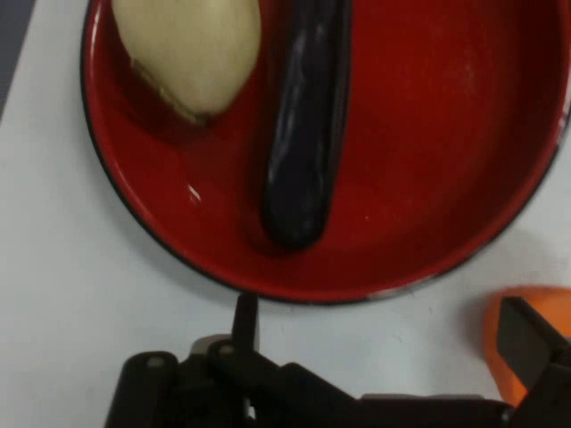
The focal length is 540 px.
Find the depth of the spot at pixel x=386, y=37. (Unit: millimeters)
about 299 mm
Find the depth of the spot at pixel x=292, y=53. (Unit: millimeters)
about 266 mm
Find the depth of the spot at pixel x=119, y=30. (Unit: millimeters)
about 248 mm
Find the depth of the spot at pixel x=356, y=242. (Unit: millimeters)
about 290 mm
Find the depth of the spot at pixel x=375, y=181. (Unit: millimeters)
about 295 mm
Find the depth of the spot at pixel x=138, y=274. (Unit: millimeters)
about 304 mm
